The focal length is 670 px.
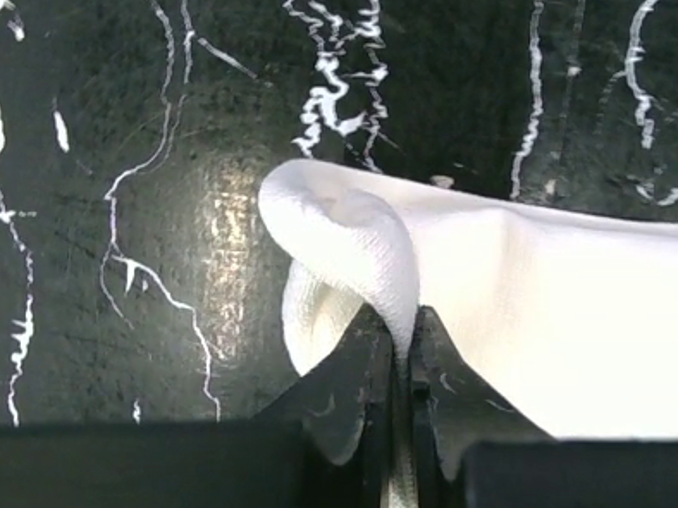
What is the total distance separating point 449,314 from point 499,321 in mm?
13

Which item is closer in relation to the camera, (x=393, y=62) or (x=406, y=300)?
(x=406, y=300)

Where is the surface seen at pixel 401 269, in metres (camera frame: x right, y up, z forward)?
(0.013, -0.003, 0.140)

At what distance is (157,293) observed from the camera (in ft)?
0.623

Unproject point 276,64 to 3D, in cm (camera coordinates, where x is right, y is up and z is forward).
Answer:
(-1.6, 4.9, 17.4)

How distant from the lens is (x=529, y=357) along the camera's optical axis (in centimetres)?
17.1

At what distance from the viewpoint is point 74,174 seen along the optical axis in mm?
188

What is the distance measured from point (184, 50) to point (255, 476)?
0.507ft

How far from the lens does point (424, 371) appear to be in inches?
4.15

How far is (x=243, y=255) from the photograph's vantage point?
0.184 meters

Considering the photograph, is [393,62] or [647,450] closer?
[647,450]

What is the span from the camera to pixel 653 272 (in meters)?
0.161

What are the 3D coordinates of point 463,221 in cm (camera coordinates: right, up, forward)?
(3.2, 0.8, 16.7)

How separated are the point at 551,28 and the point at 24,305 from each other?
160 millimetres

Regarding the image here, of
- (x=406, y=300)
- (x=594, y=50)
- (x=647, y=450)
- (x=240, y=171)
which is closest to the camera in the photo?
(x=647, y=450)

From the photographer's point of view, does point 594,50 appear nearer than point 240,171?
Yes

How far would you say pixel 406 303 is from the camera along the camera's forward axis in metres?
0.136

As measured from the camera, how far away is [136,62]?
0.590 ft

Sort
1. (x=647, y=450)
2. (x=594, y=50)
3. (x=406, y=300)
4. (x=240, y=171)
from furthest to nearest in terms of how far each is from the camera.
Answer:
(x=240, y=171) > (x=594, y=50) > (x=406, y=300) > (x=647, y=450)

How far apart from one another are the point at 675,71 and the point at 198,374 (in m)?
0.149

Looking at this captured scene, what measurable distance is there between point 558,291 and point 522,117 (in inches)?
1.78

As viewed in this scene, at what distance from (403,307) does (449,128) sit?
5.7 centimetres

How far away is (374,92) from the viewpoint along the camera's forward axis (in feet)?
0.561
